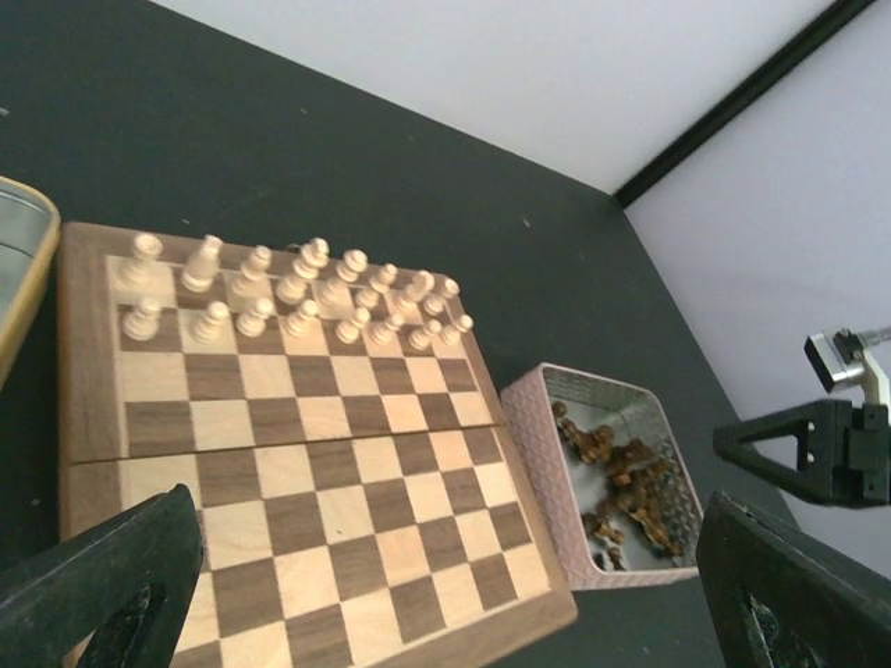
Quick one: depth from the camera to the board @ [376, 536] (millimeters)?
314mm
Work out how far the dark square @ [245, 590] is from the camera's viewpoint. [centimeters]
25.8cm
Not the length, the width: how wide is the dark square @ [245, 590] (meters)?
0.028m
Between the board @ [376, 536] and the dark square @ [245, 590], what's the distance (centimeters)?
7.9cm
